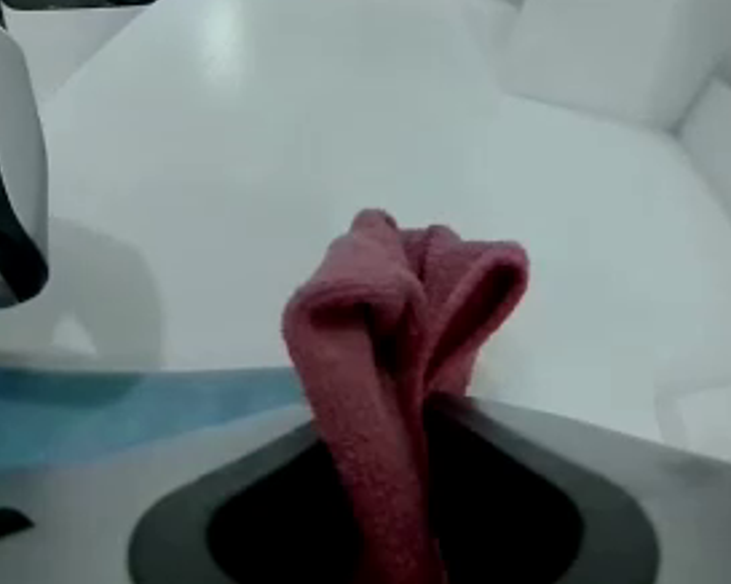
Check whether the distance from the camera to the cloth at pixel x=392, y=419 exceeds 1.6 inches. yes
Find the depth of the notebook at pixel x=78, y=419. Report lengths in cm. 14.3 centimetres
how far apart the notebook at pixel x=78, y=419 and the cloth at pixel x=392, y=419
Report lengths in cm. 12.7 centimetres
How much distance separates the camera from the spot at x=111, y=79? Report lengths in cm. 25.9 centimetres
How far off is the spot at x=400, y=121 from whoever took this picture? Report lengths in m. 0.277 metres
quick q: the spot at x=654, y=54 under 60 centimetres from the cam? yes
